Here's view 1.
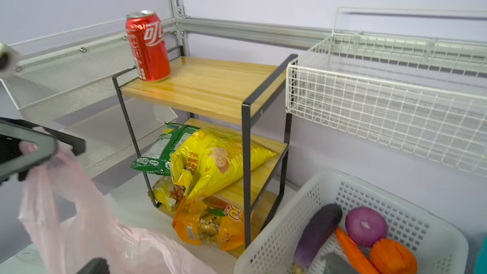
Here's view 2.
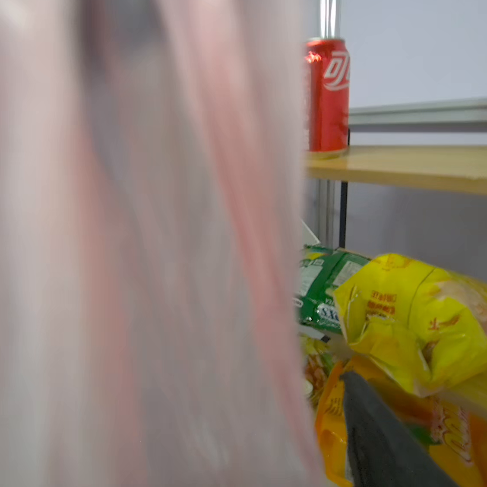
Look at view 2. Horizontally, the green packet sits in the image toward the right.
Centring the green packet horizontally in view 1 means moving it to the right.
